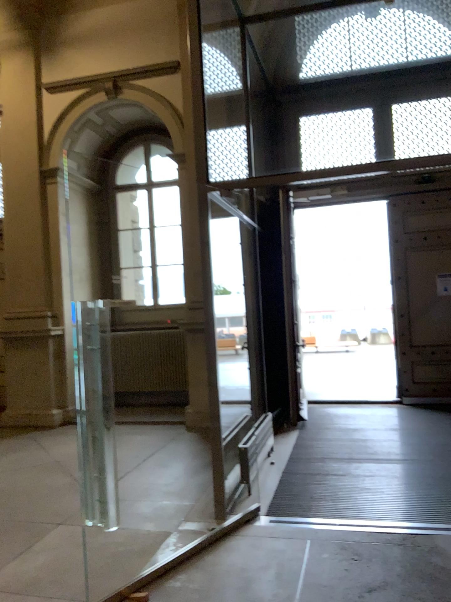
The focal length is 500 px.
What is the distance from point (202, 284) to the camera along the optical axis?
11.8ft

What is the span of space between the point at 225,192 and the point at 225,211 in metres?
0.15

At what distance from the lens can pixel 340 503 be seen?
3598mm

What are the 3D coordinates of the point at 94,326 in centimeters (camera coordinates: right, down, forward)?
(-68, 14, 260)

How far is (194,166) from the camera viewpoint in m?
3.56

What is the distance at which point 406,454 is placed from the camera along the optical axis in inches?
181

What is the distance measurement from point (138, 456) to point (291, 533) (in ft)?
7.06

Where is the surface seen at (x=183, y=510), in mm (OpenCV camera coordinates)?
(-311, 1518, 3631)

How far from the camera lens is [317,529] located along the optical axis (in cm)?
320

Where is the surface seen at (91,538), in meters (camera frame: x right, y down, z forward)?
(-0.87, 1.55, 3.26)

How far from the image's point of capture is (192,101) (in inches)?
140

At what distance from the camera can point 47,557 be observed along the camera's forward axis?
3.05m

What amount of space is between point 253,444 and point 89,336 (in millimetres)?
2751

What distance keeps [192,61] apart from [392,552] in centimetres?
340

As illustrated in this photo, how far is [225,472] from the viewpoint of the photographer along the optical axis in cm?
427

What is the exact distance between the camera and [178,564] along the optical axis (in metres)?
2.89

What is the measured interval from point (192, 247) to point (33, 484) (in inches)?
99.2
